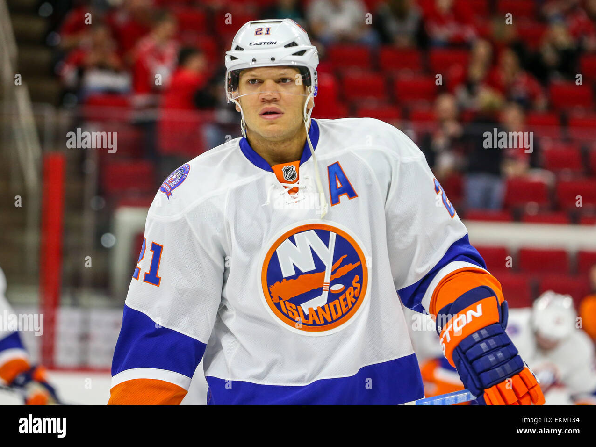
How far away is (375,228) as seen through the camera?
84.2 inches

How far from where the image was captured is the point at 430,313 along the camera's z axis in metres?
2.16

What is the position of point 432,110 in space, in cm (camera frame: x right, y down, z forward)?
(112, -94, 717)

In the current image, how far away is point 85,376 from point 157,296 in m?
2.89

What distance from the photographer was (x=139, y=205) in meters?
4.95

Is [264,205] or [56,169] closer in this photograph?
[264,205]

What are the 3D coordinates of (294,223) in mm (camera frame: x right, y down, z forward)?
(-9, -1, 2100)

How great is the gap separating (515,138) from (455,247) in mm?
3690

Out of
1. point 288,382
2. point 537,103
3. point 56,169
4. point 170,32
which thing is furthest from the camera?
point 537,103

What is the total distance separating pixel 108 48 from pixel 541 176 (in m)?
3.23

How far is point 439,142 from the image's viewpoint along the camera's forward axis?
5.51m

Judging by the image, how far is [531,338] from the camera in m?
4.56

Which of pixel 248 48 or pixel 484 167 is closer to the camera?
pixel 248 48

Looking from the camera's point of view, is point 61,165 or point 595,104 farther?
point 595,104

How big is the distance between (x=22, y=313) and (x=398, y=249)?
3.27m

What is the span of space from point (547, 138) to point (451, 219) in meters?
3.74

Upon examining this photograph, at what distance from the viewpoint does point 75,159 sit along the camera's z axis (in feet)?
16.3

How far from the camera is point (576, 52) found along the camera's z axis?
328 inches

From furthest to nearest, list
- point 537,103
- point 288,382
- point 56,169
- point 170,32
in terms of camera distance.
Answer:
point 537,103
point 170,32
point 56,169
point 288,382

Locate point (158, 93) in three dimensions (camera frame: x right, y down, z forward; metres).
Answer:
(-1.03, -0.96, 6.34)

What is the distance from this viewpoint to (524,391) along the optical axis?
189cm

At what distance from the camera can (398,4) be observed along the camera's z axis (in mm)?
7800
